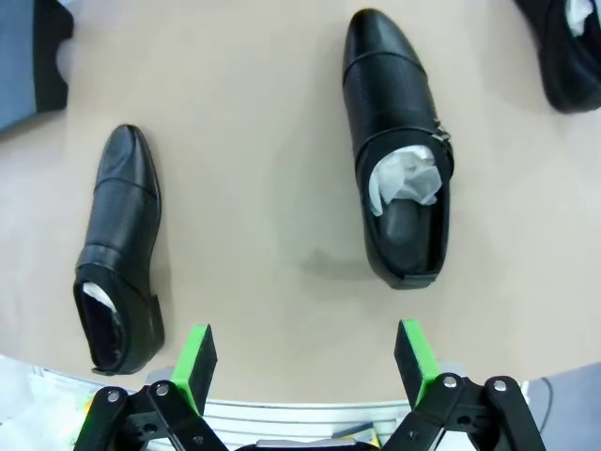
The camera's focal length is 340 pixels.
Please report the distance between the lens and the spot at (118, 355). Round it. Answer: Around 12 inches.
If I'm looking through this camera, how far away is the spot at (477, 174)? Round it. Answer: The camera is 12 inches from the spot at (477, 174).
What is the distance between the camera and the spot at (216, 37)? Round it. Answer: Looks like 13 inches.
